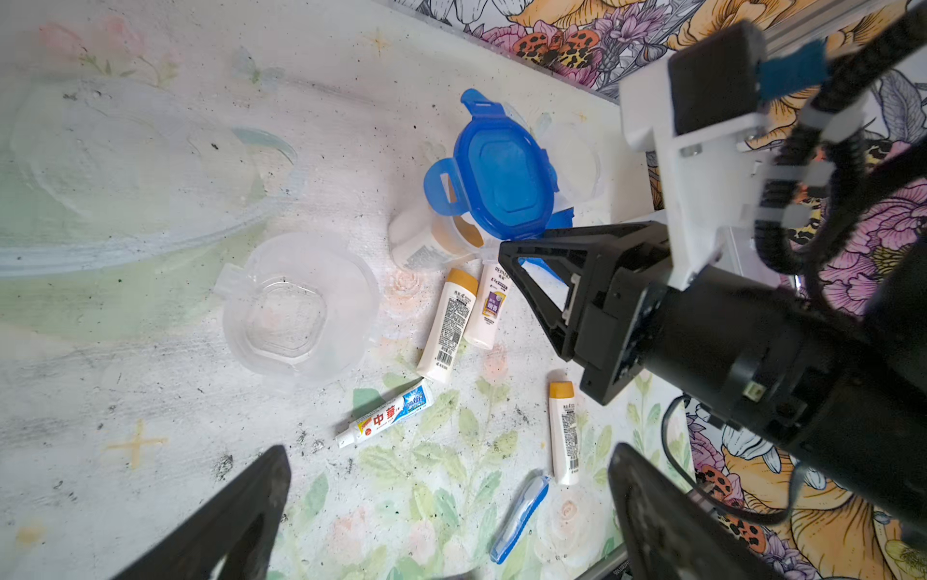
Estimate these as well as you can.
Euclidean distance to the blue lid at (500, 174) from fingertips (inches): 7.0
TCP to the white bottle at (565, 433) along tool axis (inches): 9.1
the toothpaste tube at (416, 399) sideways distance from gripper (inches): 1.5 left
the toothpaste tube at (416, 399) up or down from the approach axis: down
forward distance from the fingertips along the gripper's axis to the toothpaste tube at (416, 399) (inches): 7.4
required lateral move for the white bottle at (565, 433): right
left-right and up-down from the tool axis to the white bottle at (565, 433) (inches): 5.7 right, 10.6 down
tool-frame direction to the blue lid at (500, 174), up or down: up
